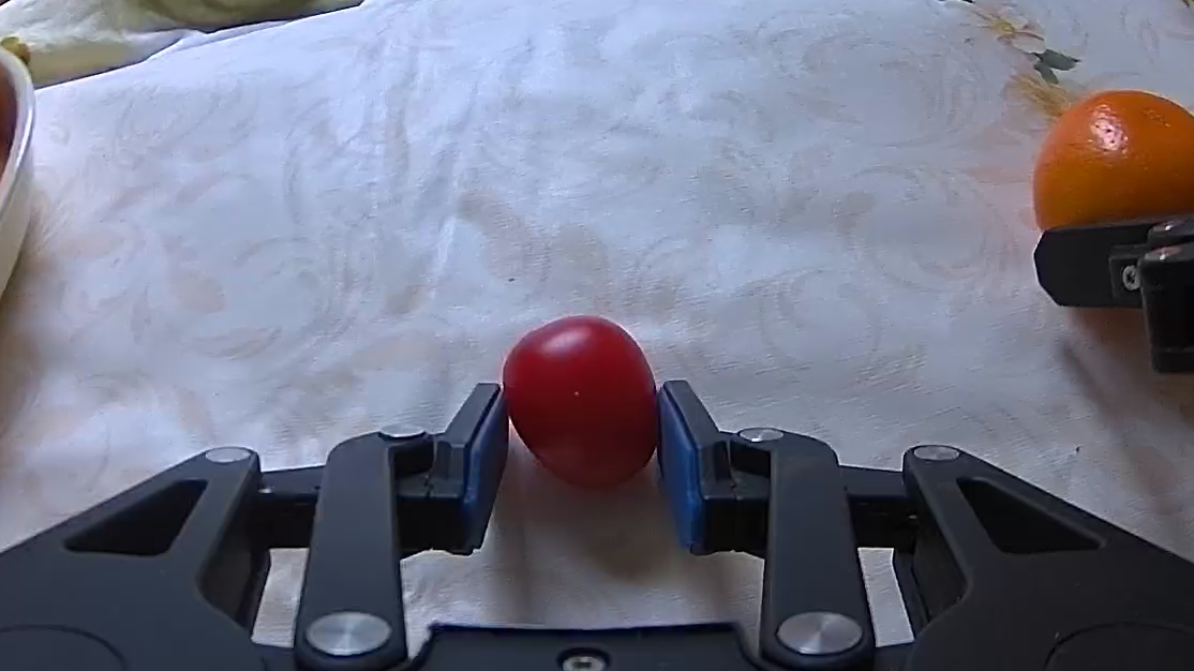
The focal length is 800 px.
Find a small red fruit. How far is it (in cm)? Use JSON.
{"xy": [580, 384], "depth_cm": 13.8}
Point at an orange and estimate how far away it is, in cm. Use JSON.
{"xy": [1121, 152], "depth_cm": 15.6}
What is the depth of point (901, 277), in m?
0.18
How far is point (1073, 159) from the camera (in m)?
0.17
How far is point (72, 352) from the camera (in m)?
0.18
